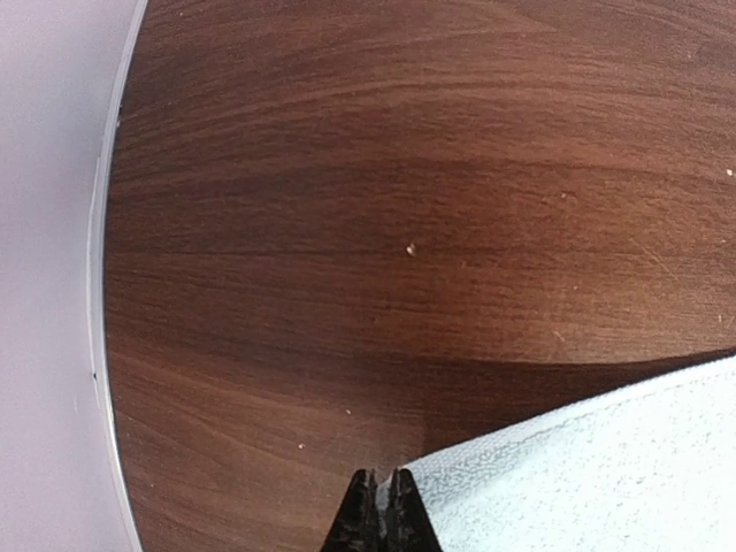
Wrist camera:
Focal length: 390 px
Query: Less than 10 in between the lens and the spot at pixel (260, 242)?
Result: Yes
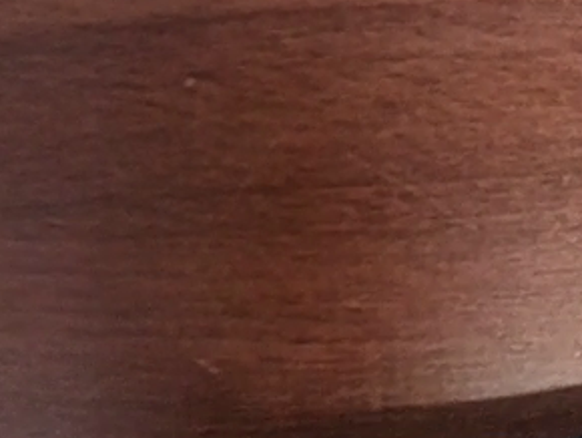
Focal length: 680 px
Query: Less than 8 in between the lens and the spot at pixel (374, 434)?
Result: Yes
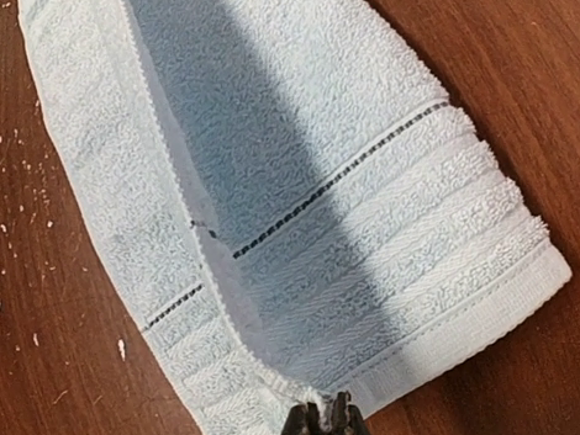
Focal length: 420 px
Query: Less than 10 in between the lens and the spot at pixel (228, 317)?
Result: Yes
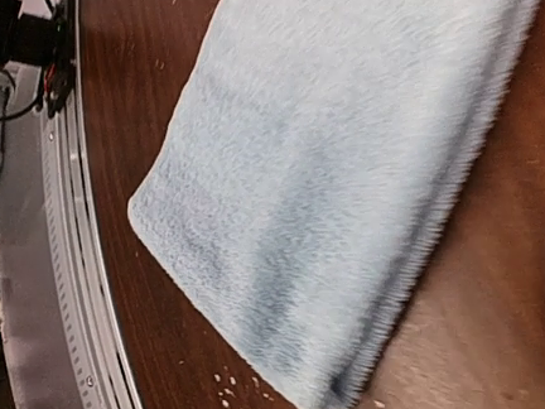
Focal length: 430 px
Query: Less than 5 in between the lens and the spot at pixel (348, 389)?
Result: No
